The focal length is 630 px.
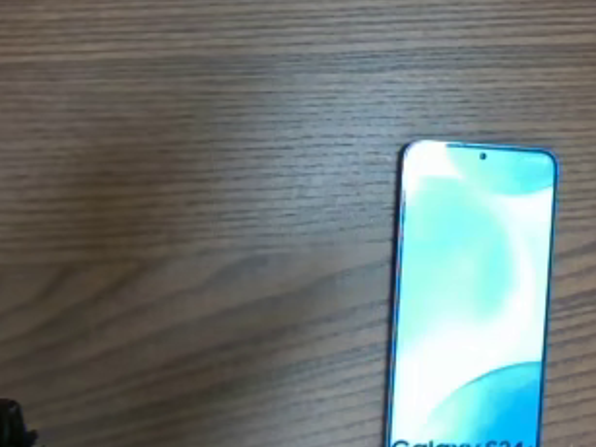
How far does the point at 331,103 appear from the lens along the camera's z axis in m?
0.29

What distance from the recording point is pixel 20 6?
280mm

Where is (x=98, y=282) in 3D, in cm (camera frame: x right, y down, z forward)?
(-8.9, 2.6, 28.7)

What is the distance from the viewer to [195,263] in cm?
29.0

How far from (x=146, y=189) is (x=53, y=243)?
47 millimetres

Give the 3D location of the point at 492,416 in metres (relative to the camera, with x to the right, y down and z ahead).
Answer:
(0.092, 0.091, 0.294)

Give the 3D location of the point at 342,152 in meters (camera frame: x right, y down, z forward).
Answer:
(0.021, -0.033, 0.292)

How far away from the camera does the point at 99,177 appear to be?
0.28 m

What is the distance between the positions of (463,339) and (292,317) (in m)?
0.08

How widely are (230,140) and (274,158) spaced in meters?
0.02

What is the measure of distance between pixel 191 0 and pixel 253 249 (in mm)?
115

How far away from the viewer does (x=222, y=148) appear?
0.947ft

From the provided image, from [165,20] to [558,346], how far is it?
0.793 feet

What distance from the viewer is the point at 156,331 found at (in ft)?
0.95

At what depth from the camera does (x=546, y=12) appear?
297 mm

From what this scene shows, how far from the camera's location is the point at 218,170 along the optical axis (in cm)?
28.9

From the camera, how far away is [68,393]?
289mm

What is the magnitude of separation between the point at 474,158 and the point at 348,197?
61 millimetres
